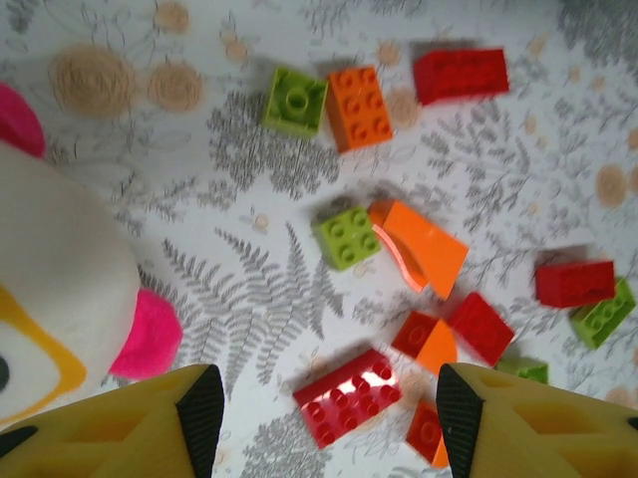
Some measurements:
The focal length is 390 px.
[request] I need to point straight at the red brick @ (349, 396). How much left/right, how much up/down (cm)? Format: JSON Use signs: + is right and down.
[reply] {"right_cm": 1.4, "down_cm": 11.9}
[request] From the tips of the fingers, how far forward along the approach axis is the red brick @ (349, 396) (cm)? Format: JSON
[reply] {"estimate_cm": 10.3}
